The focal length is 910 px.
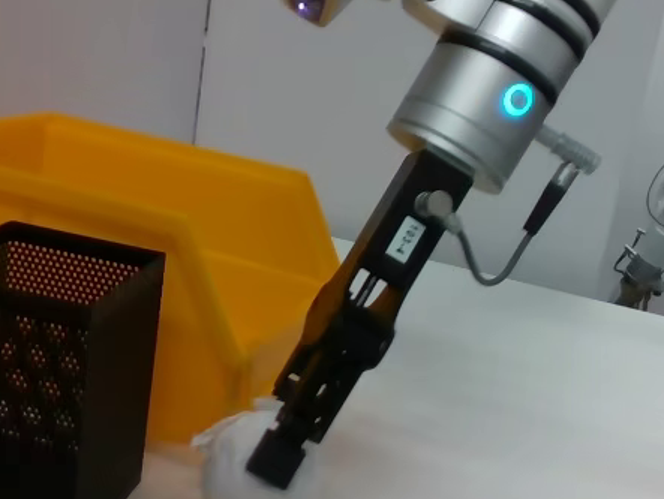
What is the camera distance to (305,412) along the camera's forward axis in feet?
1.173

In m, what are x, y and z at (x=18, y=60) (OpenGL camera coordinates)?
(-0.206, 0.124, -0.605)

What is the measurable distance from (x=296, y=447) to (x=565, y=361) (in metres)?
0.326

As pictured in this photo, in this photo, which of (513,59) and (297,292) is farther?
(297,292)

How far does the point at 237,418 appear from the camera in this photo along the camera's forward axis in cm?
38.7

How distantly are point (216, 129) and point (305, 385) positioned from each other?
57.3cm

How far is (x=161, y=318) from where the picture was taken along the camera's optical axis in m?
0.428

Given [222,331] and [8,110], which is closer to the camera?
[222,331]

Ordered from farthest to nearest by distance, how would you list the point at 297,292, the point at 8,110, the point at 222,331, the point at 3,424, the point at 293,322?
the point at 8,110
the point at 297,292
the point at 293,322
the point at 222,331
the point at 3,424

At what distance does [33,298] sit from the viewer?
32.5cm

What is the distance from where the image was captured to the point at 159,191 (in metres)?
0.558

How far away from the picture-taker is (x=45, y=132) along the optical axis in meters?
0.576

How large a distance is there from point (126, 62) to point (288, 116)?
0.595 feet

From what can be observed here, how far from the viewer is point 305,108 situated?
0.863 meters

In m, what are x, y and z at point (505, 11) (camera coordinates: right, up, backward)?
(0.066, 0.091, -0.347)

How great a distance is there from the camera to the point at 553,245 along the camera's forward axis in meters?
0.831

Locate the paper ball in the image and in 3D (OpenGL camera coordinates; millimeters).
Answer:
[228, 486], at (-41, -94, -368)

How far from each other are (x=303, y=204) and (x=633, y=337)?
1.046 ft
